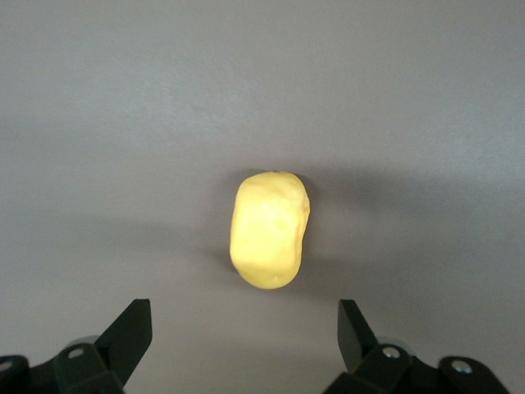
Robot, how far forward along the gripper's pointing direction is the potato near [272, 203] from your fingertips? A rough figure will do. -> around 6 cm
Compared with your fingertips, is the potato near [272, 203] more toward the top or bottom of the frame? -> top
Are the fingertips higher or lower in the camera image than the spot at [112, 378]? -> higher
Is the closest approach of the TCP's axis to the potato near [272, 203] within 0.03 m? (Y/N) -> N
